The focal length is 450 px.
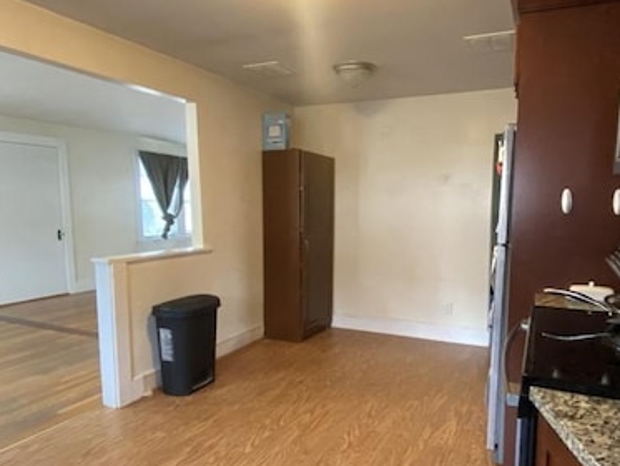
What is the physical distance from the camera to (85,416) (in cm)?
290

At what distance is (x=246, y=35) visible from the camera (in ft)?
9.53

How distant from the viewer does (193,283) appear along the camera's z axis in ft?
11.9

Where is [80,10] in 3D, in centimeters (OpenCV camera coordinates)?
(-120, -119, 269)

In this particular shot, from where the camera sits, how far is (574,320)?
1.32m

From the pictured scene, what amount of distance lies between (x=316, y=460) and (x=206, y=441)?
64 centimetres

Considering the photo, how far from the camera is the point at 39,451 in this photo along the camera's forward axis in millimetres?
2527

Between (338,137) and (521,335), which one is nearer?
(521,335)

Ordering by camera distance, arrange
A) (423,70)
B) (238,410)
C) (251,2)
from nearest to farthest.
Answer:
(251,2)
(238,410)
(423,70)

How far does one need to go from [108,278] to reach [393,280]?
253cm

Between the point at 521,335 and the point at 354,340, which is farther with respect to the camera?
the point at 354,340

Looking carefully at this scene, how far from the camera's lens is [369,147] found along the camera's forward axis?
176 inches

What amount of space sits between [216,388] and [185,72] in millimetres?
2321

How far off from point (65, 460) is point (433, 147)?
3519 millimetres

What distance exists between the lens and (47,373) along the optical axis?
3.66 meters

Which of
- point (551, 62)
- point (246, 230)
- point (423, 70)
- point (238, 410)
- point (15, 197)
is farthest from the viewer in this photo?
point (15, 197)

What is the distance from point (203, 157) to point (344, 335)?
211cm

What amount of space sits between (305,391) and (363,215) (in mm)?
2012

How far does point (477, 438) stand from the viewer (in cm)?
234

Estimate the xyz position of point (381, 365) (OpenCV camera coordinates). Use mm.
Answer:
(603, 1078, 3545)

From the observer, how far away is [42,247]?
6285mm

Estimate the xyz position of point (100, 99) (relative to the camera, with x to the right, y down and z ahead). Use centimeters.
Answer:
(-197, -129, 478)
